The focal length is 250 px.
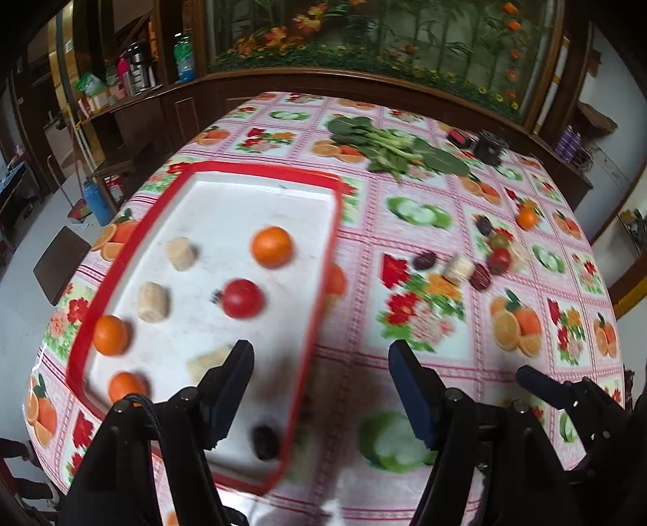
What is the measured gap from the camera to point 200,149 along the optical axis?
33.3 cm

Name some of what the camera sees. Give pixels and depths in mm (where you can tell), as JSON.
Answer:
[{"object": "dark wood-panelled ledge", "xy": [363, 79], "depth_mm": 854}, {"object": "large glass pane", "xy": [384, 32]}]

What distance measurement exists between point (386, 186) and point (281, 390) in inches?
10.64

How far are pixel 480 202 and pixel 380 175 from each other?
162mm

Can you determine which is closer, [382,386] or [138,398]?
[138,398]

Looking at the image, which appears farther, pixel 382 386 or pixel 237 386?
pixel 382 386

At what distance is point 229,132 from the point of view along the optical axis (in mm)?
369

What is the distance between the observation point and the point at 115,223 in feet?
0.771

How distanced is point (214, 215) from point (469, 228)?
0.308m

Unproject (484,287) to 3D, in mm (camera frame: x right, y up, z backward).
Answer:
(167, -8, -214)

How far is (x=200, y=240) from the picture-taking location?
0.233 metres

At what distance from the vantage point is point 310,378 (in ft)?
0.568

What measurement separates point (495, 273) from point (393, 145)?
0.819 ft

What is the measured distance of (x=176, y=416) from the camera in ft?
0.197

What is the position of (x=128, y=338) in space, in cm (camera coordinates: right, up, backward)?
(-17.2, -5.3, -17.0)

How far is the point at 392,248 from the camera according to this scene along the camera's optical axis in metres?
0.244

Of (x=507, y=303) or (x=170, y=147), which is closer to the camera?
(x=507, y=303)

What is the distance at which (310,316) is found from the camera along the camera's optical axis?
0.198 metres
